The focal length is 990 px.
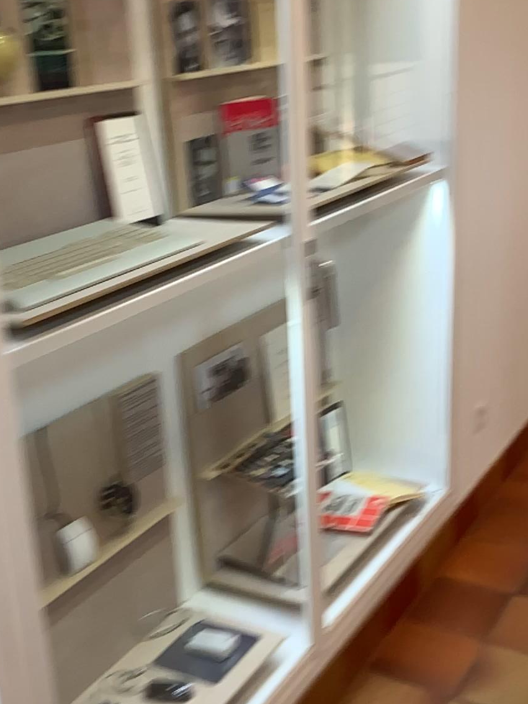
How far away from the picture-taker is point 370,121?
9.11 feet

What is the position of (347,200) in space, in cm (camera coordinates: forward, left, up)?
(250, -21, 38)

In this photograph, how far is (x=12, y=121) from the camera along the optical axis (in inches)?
67.0

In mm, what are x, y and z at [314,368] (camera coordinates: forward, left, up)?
(2210, -112, -36)

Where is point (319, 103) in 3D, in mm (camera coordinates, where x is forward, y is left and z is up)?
(2696, -150, 675)

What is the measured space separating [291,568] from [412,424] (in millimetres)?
695

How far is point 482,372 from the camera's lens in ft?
10.7

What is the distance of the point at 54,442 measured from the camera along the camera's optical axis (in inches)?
78.7

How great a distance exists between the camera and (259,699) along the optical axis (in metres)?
2.16

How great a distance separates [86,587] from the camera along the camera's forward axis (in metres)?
2.12

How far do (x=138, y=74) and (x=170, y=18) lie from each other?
0.25 m

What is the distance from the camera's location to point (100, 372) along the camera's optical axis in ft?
5.67

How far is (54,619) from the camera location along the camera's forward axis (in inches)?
78.9

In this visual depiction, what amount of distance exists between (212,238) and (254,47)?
62cm

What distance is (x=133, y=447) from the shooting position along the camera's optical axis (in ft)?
7.49

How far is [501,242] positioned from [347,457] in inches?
33.2
